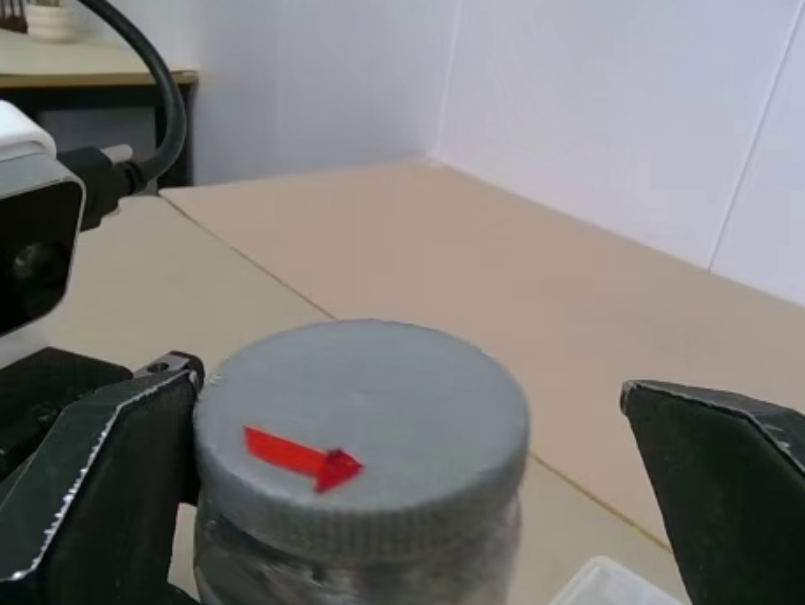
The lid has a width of forty-five millimetres.
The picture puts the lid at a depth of ninety-six millimetres.
